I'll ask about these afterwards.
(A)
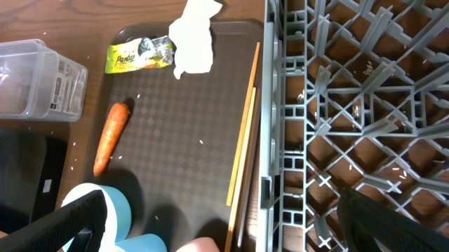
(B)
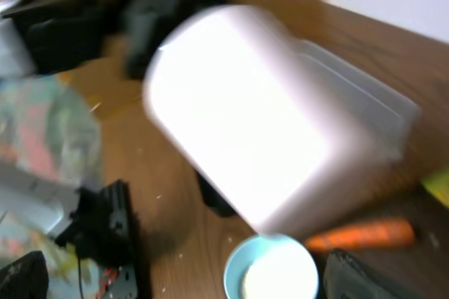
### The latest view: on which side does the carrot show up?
right

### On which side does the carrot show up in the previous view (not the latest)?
left

